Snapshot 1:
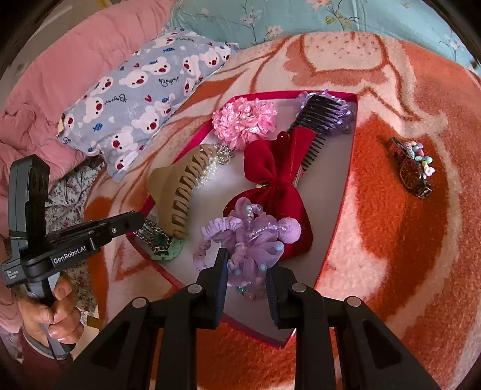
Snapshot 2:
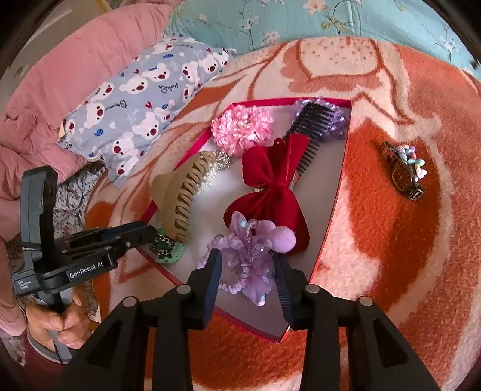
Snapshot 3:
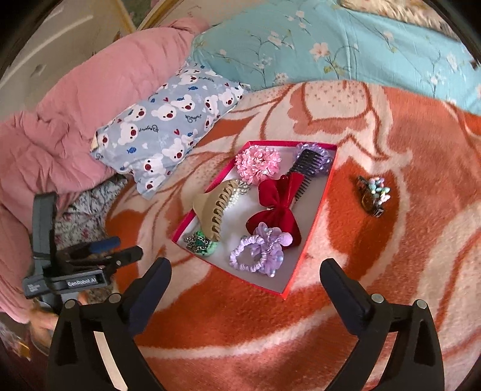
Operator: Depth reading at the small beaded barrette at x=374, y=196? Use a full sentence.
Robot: From the lens, the small beaded barrette at x=374, y=196 is about 234 mm away.
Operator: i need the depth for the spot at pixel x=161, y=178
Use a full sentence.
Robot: The spot at pixel x=161, y=178 sits 506 mm from the camera.
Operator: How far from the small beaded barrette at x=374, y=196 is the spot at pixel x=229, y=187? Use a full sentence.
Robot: In the real scene, the spot at pixel x=229, y=187 and the small beaded barrette at x=374, y=196 are separated by 245 mm, point to point.
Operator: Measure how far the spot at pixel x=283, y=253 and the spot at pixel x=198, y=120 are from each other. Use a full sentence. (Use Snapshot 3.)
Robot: Between the spot at pixel x=283, y=253 and the spot at pixel x=198, y=120, the distance is 488 mm.
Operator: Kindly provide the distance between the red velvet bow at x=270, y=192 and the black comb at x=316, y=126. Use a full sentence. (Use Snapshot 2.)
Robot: The segment joining the red velvet bow at x=270, y=192 and the black comb at x=316, y=126 has a length of 102 mm.
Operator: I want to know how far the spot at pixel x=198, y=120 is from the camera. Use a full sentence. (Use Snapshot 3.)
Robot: The camera is separated from the spot at pixel x=198, y=120 by 532 mm.
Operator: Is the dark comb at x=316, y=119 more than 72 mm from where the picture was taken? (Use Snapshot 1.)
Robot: Yes.
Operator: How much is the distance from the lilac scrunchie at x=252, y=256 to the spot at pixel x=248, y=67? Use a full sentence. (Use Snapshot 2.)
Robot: From the lilac scrunchie at x=252, y=256 to the spot at pixel x=248, y=67 it is 499 mm.
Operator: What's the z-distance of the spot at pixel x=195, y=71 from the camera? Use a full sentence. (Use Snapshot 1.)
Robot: The camera is separated from the spot at pixel x=195, y=71 by 413 mm.
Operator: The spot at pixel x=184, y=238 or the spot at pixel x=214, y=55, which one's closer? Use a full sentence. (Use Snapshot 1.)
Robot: The nearer to the camera, of the spot at pixel x=214, y=55 and the spot at pixel x=184, y=238, is the spot at pixel x=184, y=238.
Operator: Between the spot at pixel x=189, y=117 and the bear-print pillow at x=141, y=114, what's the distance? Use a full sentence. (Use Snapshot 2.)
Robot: A straight line from the spot at pixel x=189, y=117 to the bear-print pillow at x=141, y=114 would be 125 mm long.
